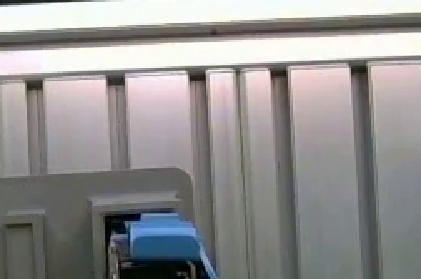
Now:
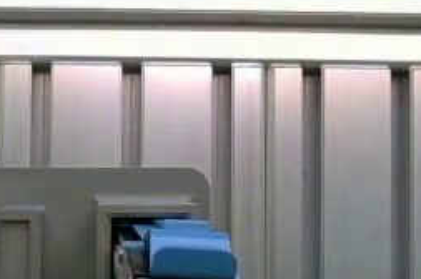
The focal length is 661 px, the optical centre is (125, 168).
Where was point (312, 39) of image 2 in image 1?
[277, 43]
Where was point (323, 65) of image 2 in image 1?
[289, 67]
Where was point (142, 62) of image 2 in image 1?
[125, 74]
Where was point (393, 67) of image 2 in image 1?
[352, 64]
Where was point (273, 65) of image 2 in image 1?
[244, 70]
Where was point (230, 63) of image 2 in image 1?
[204, 70]
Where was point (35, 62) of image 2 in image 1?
[28, 80]
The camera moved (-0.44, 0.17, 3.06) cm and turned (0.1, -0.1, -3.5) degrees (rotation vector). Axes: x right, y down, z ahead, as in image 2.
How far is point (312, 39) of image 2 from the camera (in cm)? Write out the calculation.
Same point in image 1: (277, 43)
Lens distortion: small
Without the rotation = (277, 43) rotated by (-0.1, 0.1, 3.5) degrees = (285, 54)
Shift in x = 285 - 312 = -27 px
Pixels from centre = 285 - 125 = 160 px
Depth = (focal length × move right - pixels from centre × move ahead) / shift = (661 × (-0.44) - 160 × 3.06) / (-27) = (-290.84 - 489.6) / (-27) = -780.44 / (-27) = 28.9 cm
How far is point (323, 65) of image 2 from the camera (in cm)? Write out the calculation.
Same point in image 1: (289, 67)
Lens distortion: small
Without the rotation = (289, 67) rotated by (-0.1, 0.1, 3.5) degrees = (296, 78)
Shift in x = 296 - 323 = -27 px
Pixels from centre = 296 - 125 = 171 px
Depth = (focal length × move right - pixels from centre × move ahead) / shift = (661 × (-0.44) - 171 × 3.06) / (-27) = (-290.84 - 523.26) / (-27) = -814.1 / (-27) = 30.2 cm
